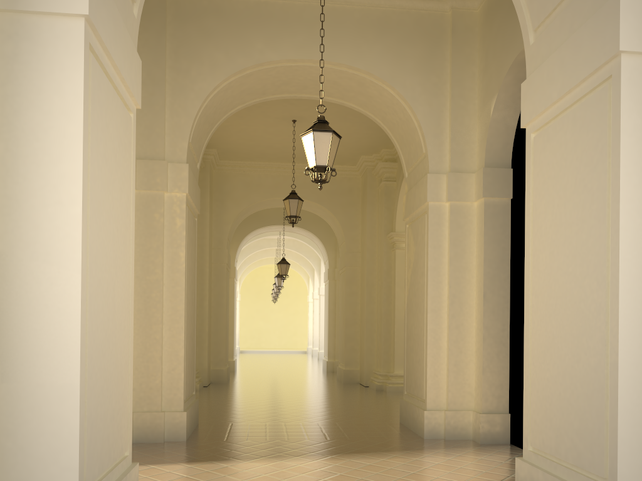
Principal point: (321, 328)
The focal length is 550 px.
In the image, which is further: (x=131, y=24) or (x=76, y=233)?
(x=131, y=24)

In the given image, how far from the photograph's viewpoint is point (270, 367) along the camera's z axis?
23.5m

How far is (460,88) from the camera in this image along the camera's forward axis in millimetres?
8257

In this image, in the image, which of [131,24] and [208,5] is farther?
[208,5]

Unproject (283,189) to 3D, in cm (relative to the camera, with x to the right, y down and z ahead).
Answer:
(-113, -419, 1657)

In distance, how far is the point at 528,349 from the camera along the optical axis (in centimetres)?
511

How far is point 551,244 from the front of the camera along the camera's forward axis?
473 cm

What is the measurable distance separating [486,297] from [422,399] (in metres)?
1.86

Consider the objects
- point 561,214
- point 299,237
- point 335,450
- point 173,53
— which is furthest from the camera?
point 299,237

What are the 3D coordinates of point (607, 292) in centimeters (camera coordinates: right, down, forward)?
(207, -25, 397)

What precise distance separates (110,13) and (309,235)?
18.0m

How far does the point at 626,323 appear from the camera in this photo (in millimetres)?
3823

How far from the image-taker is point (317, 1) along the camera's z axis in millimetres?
8116

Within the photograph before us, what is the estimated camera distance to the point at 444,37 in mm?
8333

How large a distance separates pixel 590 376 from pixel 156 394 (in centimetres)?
572

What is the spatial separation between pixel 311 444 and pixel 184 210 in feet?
12.5

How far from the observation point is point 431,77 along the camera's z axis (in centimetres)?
831

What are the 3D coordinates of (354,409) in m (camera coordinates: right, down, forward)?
(0.68, 1.67, 11.18)

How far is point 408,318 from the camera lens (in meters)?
9.40

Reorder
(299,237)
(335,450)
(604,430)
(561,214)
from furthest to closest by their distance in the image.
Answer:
(299,237) → (335,450) → (561,214) → (604,430)

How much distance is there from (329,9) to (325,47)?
22.6 inches

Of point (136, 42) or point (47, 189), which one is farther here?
point (136, 42)

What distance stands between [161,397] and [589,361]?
5.70 metres
